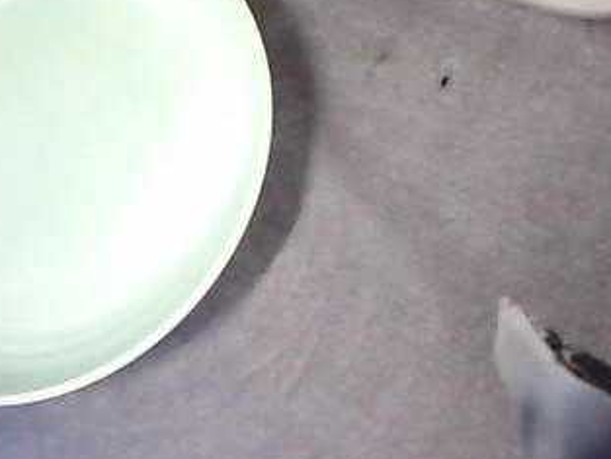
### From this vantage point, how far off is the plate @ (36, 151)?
340mm

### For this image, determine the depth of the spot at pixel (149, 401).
317mm

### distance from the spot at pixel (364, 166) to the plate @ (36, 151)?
129mm

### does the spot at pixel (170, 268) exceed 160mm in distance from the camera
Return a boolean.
true

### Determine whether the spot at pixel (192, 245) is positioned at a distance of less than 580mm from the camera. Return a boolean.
true

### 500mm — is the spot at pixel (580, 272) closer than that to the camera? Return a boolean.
true

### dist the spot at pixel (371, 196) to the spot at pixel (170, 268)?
77mm

